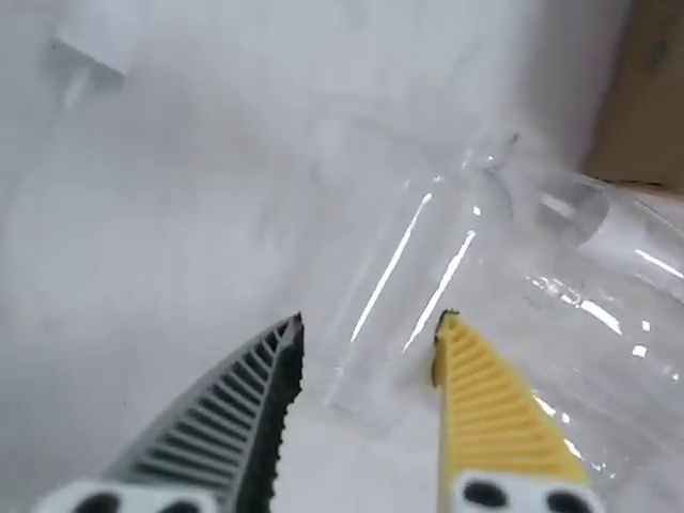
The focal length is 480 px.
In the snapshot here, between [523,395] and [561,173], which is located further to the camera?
[561,173]

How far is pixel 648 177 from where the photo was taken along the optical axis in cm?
14.4

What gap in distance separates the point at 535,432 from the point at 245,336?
128 mm

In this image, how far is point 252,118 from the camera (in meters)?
0.177

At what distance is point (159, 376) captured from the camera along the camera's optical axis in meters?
0.194

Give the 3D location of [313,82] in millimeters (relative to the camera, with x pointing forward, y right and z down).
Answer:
(175, -11, -63)

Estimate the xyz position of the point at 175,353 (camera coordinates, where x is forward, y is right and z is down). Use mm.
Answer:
(192, -67, 38)

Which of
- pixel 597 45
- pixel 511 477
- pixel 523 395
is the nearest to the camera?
pixel 511 477

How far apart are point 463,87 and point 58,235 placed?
16.1cm

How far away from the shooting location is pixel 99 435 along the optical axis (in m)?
0.198

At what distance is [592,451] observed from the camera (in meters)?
0.205

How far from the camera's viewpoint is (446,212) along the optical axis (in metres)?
0.185

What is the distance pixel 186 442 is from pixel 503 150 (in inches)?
5.85

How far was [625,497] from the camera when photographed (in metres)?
0.210

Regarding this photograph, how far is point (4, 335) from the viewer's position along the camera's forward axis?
18.9cm

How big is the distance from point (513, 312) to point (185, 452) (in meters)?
0.145

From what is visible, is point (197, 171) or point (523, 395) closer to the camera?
point (523, 395)
